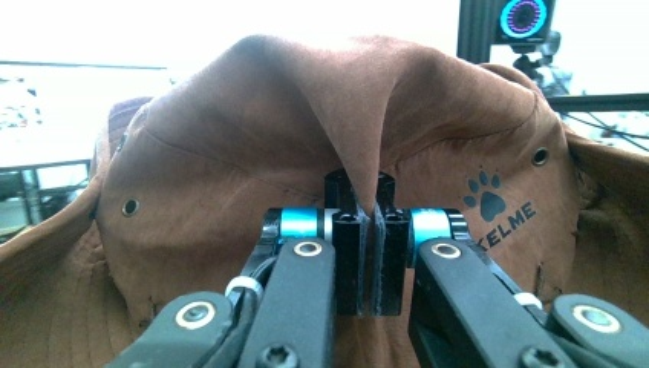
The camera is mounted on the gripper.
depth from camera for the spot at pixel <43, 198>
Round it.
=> 2.17 m
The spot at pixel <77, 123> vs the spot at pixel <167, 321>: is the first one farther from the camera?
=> yes
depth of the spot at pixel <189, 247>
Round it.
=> 0.13 m
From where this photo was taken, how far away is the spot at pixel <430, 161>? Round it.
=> 0.14 m
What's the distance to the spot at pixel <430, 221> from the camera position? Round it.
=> 0.09 m
